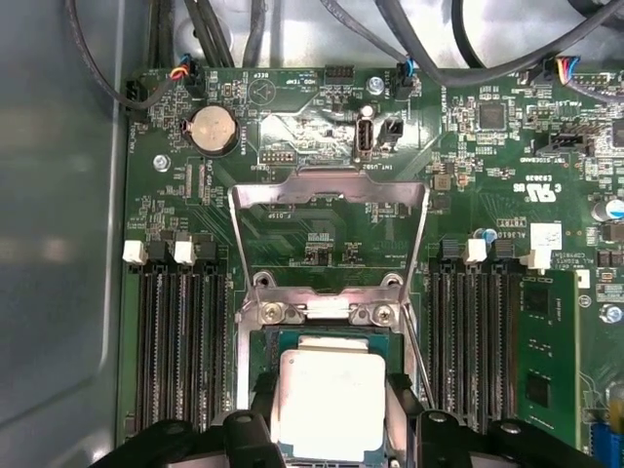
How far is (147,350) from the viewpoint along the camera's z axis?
0.165 m

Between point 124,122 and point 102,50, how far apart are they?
29mm

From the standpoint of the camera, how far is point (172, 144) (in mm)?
172

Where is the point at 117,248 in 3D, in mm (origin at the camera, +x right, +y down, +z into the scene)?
(-83, 4, 166)

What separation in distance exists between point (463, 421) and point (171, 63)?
212 mm

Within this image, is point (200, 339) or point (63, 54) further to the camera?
point (200, 339)

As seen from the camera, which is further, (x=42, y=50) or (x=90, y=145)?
(x=90, y=145)

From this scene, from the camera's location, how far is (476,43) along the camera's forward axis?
7.30 inches

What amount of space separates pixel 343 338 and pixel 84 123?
131 millimetres

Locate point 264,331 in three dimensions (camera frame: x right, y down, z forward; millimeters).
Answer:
(-19, 39, 161)

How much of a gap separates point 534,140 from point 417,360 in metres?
0.109

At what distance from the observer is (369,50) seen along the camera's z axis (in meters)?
0.185

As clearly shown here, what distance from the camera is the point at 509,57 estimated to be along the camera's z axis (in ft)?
0.607

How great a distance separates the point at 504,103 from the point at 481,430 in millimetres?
140

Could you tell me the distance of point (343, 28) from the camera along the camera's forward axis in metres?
0.187

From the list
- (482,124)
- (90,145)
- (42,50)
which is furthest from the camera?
(482,124)

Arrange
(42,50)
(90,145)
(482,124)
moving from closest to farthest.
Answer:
(42,50) → (90,145) → (482,124)

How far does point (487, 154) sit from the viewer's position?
6.66 inches

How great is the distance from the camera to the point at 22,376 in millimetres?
117

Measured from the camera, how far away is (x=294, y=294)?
0.163m

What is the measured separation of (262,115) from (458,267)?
10.7 centimetres

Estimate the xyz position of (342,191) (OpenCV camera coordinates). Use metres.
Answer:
(0.014, -0.020, 0.166)

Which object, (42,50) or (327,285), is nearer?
(42,50)
